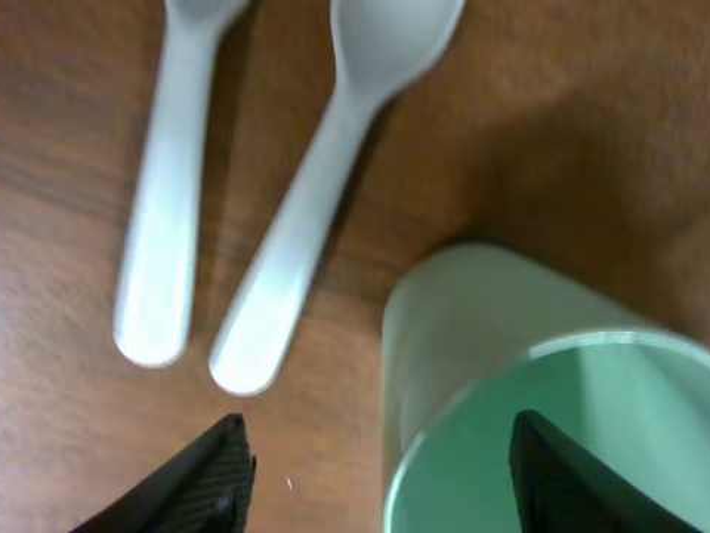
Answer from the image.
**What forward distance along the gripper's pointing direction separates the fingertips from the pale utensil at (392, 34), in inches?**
3.1 inches.

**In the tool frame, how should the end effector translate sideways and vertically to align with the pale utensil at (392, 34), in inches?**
0.1 inches right, 2.8 inches up.

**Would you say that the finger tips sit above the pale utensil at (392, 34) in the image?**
No.

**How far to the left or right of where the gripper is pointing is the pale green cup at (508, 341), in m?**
0.022 meters right.

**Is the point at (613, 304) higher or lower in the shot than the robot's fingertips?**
Higher.

